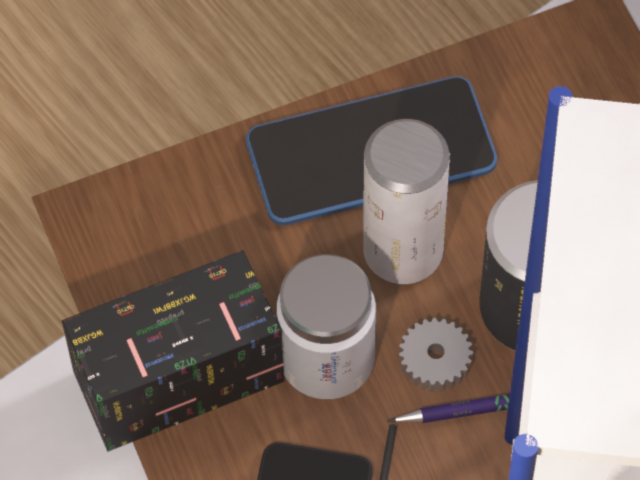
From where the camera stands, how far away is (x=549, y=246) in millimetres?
1245

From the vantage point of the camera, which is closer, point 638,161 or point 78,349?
point 638,161

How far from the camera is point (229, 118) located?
271.4cm

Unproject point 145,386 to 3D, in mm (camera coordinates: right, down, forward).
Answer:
(-108, 90, 1599)

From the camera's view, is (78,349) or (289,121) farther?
(289,121)

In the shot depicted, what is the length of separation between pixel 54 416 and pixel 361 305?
22.4 cm

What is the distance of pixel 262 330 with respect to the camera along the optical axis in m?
1.61

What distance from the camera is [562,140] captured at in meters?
1.27

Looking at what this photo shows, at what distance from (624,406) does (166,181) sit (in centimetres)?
60.9

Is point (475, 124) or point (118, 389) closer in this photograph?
point (118, 389)

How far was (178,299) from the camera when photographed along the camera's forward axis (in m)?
1.62

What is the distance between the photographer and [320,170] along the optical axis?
1.74 meters

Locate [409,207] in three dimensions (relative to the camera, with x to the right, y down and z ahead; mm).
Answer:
(56, -20, 1613)

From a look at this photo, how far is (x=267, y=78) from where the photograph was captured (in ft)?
8.98

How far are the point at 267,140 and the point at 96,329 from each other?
21.5cm

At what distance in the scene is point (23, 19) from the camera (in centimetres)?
277.4

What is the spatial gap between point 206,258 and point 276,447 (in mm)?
148

